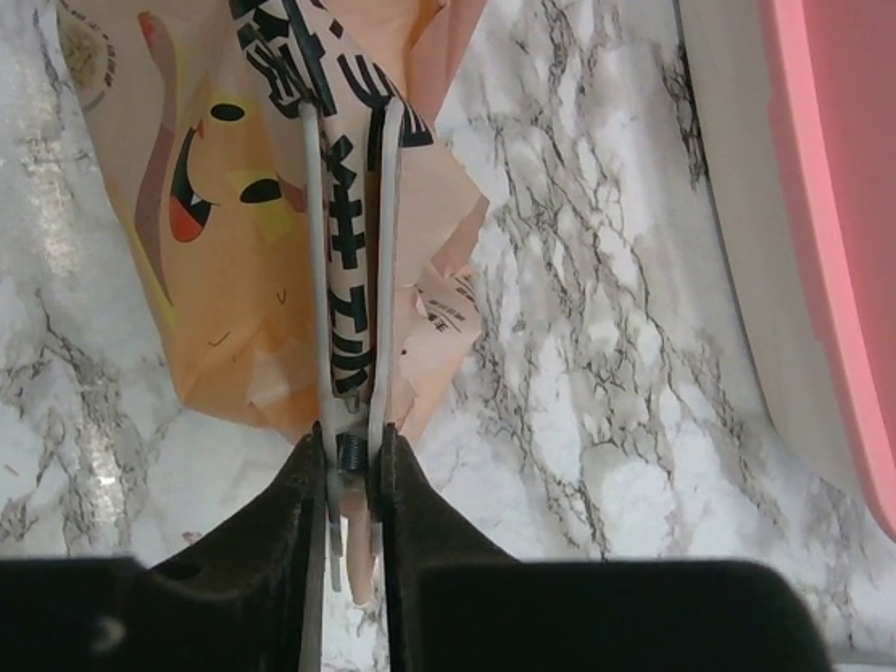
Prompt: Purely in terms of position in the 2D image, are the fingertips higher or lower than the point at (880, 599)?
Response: Higher.

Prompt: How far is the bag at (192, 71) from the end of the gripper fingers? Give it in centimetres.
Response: 12 cm.

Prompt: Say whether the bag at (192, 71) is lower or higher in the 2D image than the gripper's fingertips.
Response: Higher.

